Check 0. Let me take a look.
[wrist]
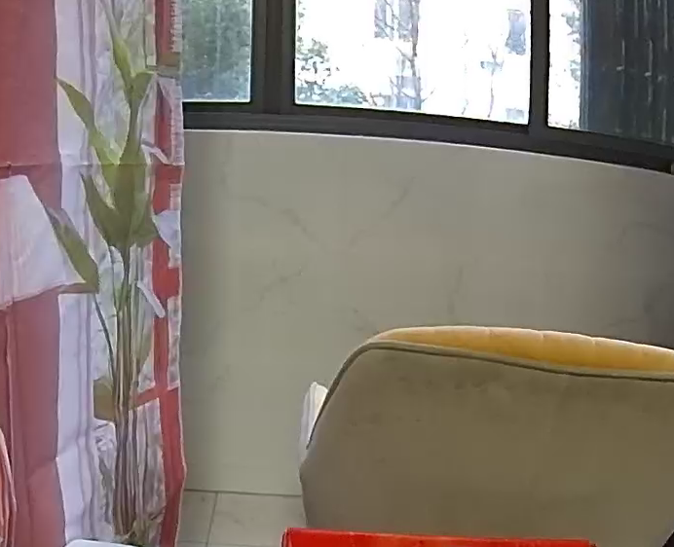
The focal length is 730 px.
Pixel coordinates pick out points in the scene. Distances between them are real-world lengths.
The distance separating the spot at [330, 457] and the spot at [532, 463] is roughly 214 mm.
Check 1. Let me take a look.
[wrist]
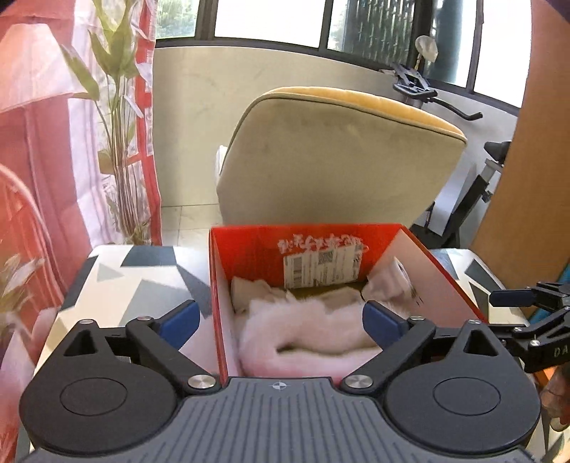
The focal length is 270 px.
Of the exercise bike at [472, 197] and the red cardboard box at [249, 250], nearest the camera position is the red cardboard box.
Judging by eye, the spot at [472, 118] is 1019 mm from the camera.
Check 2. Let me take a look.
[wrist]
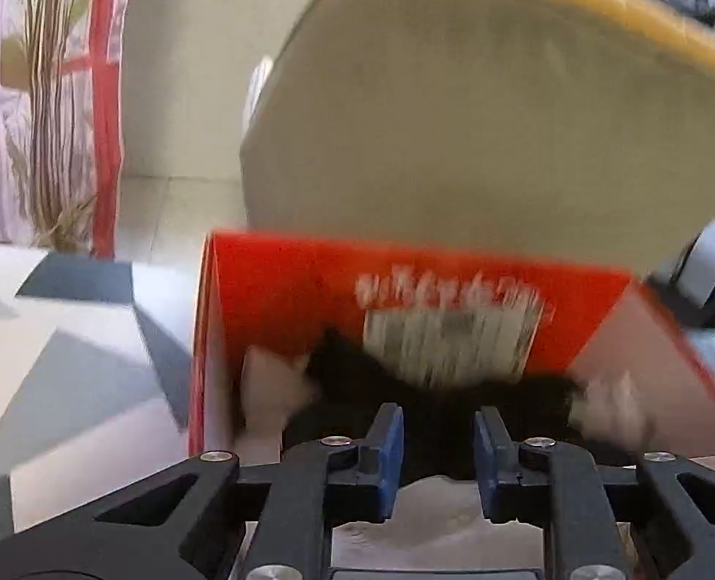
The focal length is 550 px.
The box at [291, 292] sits 339 mm from the camera.
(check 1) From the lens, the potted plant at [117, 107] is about 452 mm away.
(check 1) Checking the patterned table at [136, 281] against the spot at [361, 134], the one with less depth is the spot at [361, 134].
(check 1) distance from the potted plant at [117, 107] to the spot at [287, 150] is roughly 412 mm
